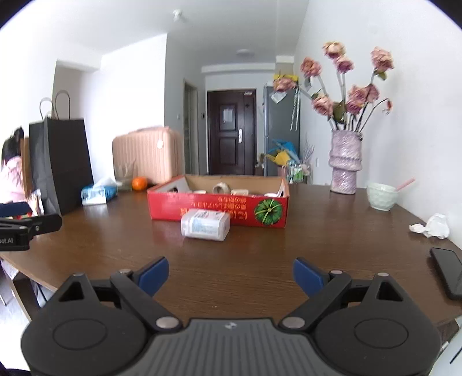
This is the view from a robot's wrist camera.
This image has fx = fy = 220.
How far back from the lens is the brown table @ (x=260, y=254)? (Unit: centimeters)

roughly 34.9 cm

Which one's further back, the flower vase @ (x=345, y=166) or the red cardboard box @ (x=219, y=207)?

the flower vase

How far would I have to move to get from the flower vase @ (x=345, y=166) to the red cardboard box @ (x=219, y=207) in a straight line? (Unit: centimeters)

roughly 51.8 cm

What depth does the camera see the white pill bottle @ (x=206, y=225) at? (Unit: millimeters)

roughly 388 mm

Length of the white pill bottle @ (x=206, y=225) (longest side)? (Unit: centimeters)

roughly 9.5 cm

